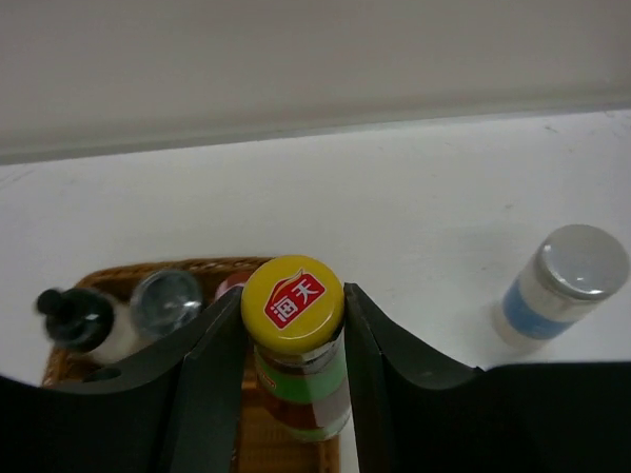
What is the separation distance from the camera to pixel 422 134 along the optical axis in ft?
1.873

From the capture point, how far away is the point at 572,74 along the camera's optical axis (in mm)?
529

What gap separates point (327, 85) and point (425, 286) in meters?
0.291

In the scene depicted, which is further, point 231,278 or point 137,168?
point 137,168

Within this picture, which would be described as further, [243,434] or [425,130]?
[425,130]

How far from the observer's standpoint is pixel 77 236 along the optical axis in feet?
1.847

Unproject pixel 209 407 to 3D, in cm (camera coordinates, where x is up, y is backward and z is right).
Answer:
(-3.6, -8.7, -2.3)

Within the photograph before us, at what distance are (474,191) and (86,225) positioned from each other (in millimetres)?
521

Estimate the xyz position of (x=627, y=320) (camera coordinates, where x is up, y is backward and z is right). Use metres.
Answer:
(-0.085, -0.417, 0.315)

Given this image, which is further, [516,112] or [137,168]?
[137,168]

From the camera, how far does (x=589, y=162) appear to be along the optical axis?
515 mm

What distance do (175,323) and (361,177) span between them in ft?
1.036

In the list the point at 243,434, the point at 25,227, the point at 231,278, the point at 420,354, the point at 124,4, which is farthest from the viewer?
the point at 25,227

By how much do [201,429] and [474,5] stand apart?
1.668 ft

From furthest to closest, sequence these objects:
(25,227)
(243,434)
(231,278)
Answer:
1. (25,227)
2. (243,434)
3. (231,278)

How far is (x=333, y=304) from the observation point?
12.5 centimetres

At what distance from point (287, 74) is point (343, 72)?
7.3cm

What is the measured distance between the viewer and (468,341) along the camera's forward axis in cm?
42.6

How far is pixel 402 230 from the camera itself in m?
0.500

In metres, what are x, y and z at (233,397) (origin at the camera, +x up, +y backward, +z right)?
(-0.044, -0.112, -0.022)

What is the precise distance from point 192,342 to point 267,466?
35.3 centimetres

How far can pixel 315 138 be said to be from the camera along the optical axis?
59.2 centimetres

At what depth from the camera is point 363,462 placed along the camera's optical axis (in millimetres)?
91
